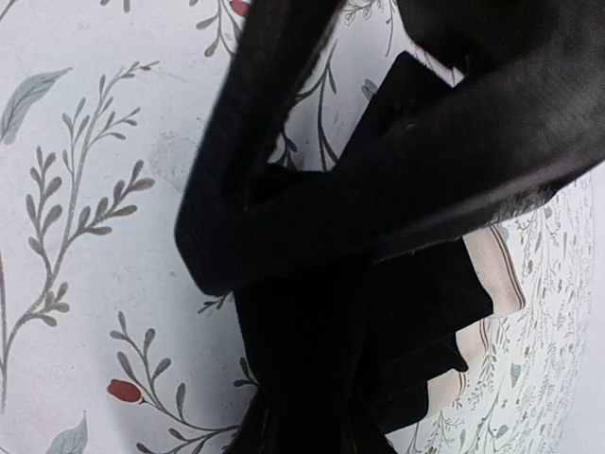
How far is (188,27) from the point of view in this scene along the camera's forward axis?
0.287 feet

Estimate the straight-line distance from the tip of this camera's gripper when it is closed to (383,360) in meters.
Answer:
0.045

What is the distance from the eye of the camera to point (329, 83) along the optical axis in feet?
0.375

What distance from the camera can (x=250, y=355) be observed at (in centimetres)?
9.3

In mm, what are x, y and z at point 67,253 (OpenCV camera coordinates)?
(-65, 8, 72)

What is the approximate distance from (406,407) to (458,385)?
4.8 centimetres

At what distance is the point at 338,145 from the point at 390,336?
8.1 centimetres

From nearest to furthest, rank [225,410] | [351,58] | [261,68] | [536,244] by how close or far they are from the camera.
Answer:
[261,68], [225,410], [351,58], [536,244]

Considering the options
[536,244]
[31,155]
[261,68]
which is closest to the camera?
[261,68]

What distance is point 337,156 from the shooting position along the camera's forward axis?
11.6 centimetres

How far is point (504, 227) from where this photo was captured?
18.4cm

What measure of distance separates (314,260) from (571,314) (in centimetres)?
44.1

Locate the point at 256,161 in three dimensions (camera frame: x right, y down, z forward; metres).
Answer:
(-0.008, -0.011, 0.053)

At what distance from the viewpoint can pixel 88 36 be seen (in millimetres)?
72

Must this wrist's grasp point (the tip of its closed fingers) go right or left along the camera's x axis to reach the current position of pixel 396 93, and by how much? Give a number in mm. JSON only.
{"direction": "right", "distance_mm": 27}

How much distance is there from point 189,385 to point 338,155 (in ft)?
0.309

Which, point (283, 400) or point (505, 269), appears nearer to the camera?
point (283, 400)

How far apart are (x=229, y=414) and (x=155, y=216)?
69 millimetres

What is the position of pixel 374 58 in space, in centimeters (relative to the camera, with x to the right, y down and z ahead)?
(3.1, -7.3, 12.7)

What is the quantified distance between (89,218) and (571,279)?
44.2 cm

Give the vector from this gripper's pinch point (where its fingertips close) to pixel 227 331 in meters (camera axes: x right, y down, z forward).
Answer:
(-0.025, -0.019, 0.002)

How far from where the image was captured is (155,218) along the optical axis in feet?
0.278

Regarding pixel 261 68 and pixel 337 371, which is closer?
pixel 261 68

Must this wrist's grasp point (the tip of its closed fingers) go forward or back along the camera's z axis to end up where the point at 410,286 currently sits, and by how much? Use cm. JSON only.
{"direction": "forward", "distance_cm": 4.1}

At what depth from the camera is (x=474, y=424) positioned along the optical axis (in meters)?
0.176

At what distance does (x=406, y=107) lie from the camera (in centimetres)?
9.0

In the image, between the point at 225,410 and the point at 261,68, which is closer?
the point at 261,68
